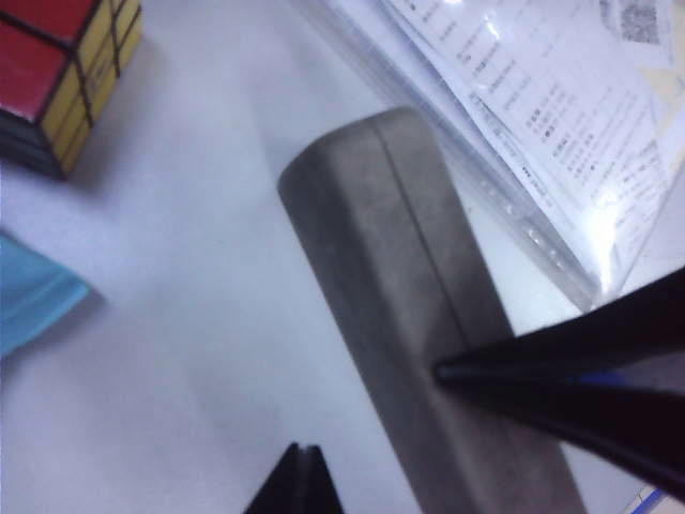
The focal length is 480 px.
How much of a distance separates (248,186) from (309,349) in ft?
0.21

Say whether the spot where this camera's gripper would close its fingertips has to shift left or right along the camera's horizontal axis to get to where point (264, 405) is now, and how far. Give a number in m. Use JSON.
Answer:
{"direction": "left", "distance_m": 0.022}

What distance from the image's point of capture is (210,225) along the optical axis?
170 millimetres

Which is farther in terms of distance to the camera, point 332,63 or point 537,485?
point 332,63

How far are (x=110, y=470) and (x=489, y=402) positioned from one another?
0.12 m

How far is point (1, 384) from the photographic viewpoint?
14.5 cm

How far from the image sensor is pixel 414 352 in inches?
5.02

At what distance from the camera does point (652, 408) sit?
0.307ft

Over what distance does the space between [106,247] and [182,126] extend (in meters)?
0.05

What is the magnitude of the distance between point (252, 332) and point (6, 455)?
0.08 meters

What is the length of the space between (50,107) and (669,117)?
27.9cm

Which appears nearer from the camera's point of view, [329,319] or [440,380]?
[440,380]

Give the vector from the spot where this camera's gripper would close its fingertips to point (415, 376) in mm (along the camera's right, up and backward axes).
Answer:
(26, 7, -34)

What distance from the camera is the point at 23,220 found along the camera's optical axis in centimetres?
14.8

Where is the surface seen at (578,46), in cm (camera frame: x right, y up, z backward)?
(10.6, 9.9, -22.9)

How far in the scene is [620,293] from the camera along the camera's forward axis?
0.808ft

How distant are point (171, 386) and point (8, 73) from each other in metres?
0.10

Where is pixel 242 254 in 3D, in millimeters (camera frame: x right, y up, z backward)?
(-39, 1, -174)

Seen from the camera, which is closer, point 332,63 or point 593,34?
point 332,63

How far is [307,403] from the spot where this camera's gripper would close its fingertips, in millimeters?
89

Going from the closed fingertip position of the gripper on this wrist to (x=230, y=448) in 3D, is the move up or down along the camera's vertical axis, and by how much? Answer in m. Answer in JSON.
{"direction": "down", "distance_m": 0.028}

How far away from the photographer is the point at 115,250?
0.16 metres

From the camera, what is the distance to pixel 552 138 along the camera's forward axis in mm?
223

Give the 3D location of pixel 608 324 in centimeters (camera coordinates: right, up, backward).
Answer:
(5.5, -1.4, -10.4)

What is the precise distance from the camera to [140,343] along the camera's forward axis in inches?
6.30

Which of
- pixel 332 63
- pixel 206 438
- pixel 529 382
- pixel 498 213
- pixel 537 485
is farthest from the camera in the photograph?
pixel 498 213

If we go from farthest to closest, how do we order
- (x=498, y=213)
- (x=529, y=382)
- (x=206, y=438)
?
(x=498, y=213)
(x=206, y=438)
(x=529, y=382)
